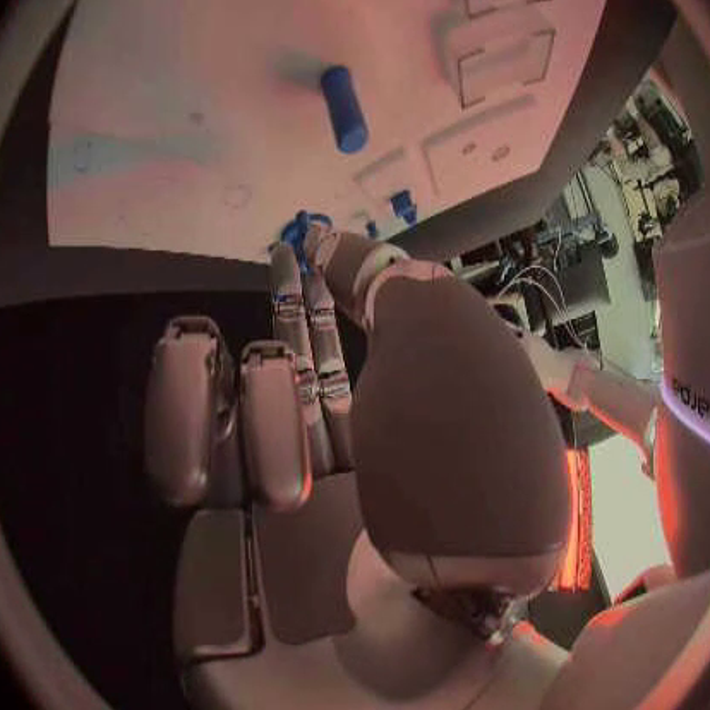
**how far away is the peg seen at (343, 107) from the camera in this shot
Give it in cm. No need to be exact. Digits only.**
8

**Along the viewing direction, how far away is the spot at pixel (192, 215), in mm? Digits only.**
152

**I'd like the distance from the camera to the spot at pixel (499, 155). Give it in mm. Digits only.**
184

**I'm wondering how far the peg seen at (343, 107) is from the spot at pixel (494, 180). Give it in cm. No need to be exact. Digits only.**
27

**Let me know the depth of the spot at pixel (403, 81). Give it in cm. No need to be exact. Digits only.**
10

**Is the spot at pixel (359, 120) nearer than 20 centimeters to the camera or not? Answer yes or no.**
Yes.

